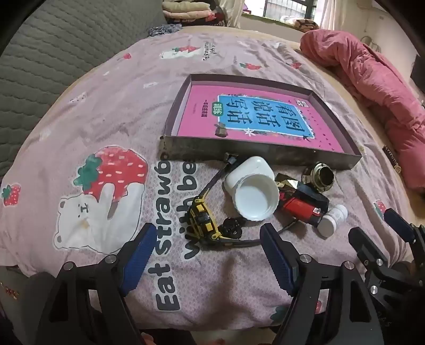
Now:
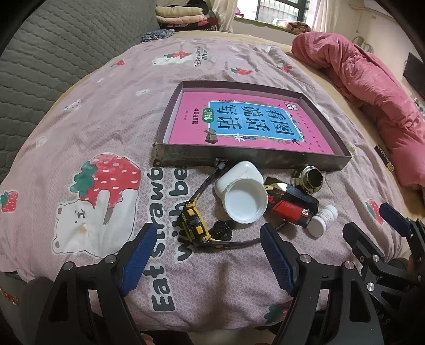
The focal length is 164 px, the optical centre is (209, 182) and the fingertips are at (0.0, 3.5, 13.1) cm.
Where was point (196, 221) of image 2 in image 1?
[205, 217]
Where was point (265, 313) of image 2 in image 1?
[272, 314]
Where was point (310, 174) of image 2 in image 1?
[321, 172]
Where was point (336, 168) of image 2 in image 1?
[346, 167]
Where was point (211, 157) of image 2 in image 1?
[220, 151]
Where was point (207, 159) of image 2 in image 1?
[216, 154]
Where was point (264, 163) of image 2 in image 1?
[275, 159]
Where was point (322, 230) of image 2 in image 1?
[332, 230]
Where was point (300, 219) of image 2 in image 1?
[311, 218]
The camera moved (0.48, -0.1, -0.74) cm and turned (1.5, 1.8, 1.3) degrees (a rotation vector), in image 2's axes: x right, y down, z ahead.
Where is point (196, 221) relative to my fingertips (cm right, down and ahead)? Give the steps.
Match in image 1: (205, 217)
Lens distortion: small
With the camera's turn undone = (205, 217) rotated by (-1.5, -1.8, -1.3) degrees = (201, 222)
Shift in x = 201 − 196 = 5 px, too small to triangulate
Depth by eye ≈ 14.4 cm
Right of the camera = (x − centre x) × depth ÷ focal length = (196 − 209) × 14.4 ÷ 164 = -1.1 cm
Down from the camera = (y − centre y) × depth ÷ focal length = (221 − 182) × 14.4 ÷ 164 = 3.4 cm
From the fingertips = (right, down, depth) − fingertips = (-1.1, 3.4, 14.4) − (0.0, 3.5, 13.1) = (-1.1, -0.1, 1.3) cm
Between the fingers? maybe
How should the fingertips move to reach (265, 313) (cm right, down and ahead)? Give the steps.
Match in image 1: (272, 314)
Lens distortion: too large to triangulate
Depth by eye ≈ 12.5 cm
Right of the camera ≈ 5.9 cm
Down from the camera ≈ 14.0 cm
From the fingertips = (right, down, depth) − fingertips = (5.9, 14.0, 12.5) − (0.0, 3.5, 13.1) = (5.9, 10.5, -0.6) cm
Between the fingers? no
